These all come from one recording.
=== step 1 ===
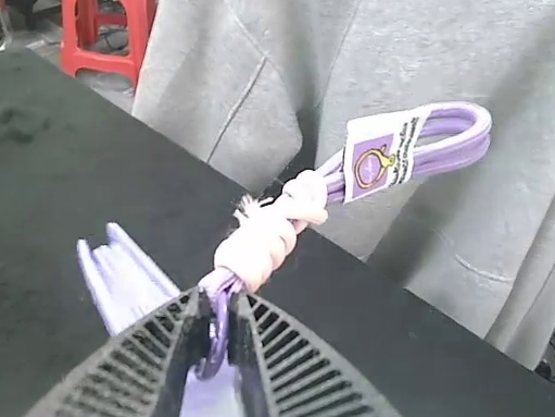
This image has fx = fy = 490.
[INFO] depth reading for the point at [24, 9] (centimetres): 181.3
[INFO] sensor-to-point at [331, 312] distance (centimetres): 44.0
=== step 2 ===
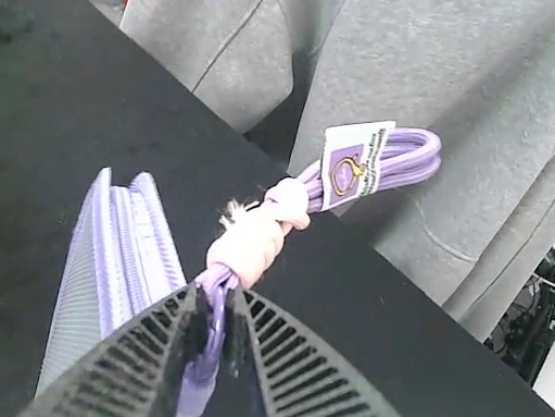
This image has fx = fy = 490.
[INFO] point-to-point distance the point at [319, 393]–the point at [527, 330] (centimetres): 139.7
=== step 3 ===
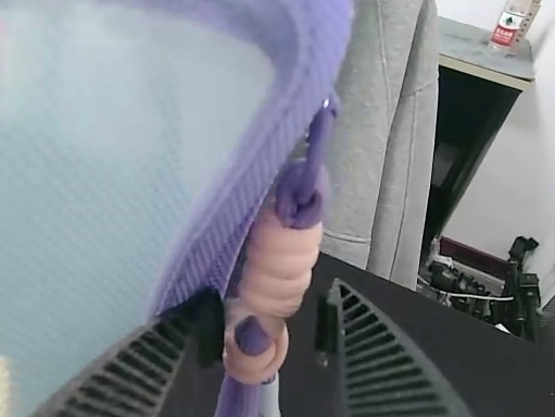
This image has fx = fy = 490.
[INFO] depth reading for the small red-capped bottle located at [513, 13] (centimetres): 160.9
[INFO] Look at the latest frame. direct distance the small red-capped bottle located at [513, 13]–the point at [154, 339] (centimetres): 181.3
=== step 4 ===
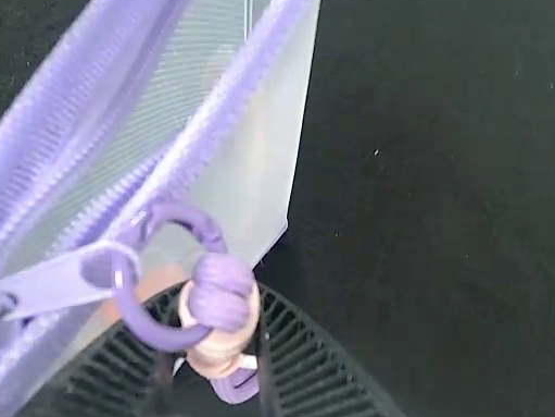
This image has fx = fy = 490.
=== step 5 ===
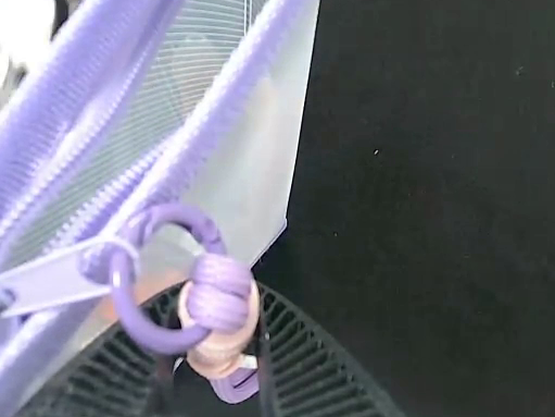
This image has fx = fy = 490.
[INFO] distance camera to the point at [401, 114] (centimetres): 34.7
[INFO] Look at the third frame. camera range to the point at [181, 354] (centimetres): 10.6
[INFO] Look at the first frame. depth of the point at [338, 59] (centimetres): 53.6
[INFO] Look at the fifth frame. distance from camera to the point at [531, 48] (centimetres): 38.0
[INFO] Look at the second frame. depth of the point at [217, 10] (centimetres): 53.2
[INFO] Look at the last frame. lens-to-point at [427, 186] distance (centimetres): 34.0
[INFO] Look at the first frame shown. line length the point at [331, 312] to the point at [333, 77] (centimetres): 26.1
